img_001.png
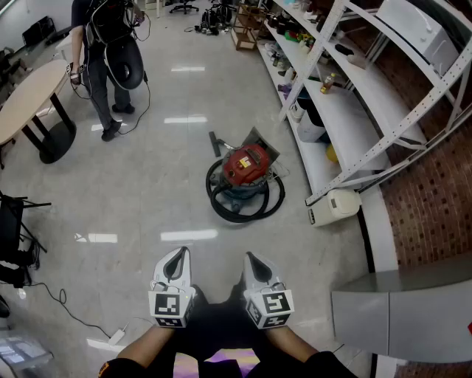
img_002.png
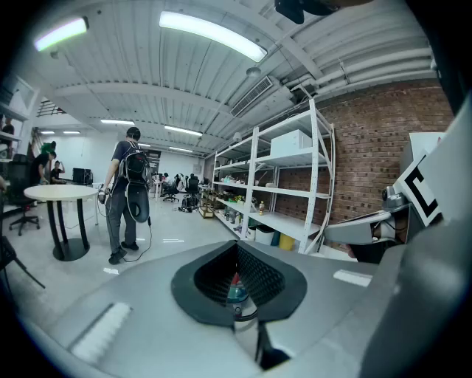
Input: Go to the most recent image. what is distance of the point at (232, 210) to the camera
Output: 9.4 feet
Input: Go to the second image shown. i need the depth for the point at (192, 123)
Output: 10.9 feet
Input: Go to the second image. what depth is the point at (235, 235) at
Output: 7.0 feet
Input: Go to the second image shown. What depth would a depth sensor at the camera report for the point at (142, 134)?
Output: 12.8 feet
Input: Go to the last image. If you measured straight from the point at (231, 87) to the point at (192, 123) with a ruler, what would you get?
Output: 6.8 feet
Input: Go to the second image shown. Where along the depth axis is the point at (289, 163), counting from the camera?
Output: 5.1 feet
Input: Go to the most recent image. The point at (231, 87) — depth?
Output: 5.8 feet
